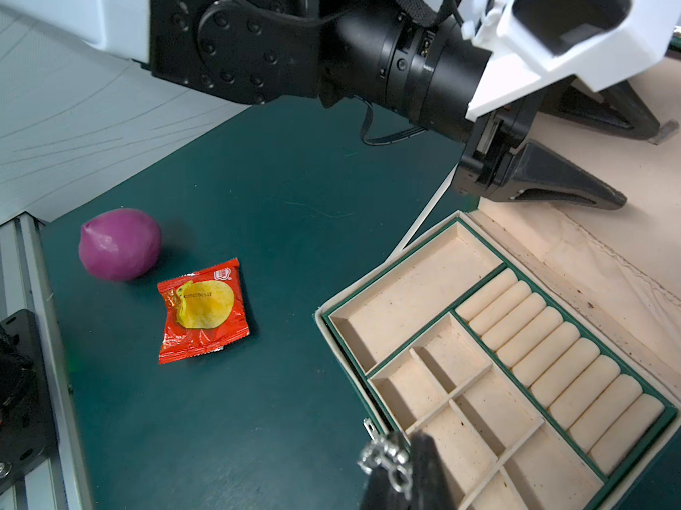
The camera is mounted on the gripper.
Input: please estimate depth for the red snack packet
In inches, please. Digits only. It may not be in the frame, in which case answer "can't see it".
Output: 15
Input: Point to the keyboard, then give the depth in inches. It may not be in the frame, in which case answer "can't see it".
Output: can't see it
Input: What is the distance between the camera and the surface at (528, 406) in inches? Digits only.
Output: 9
